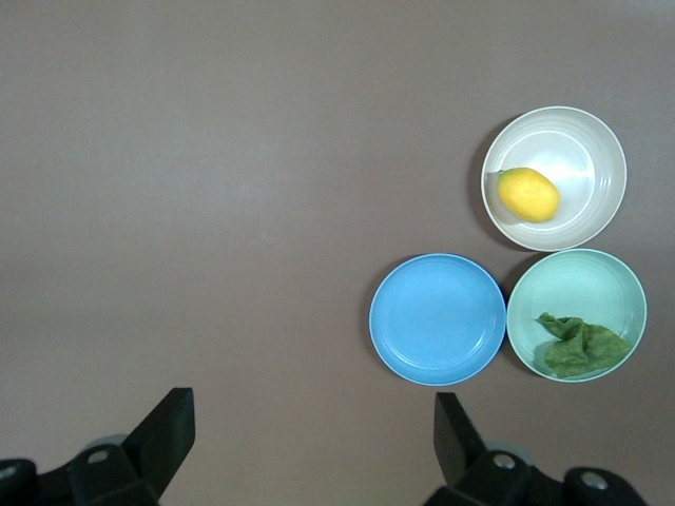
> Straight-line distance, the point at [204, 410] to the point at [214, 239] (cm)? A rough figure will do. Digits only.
28
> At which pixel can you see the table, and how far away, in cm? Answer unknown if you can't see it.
[313, 421], 65 cm
